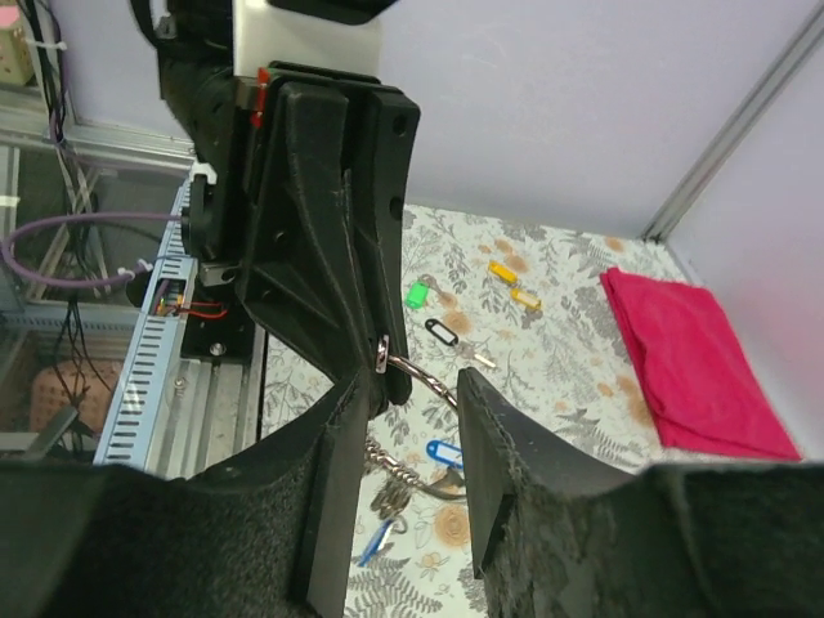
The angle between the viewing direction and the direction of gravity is 46°.
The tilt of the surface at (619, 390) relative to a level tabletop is 0°.
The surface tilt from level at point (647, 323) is 7°.
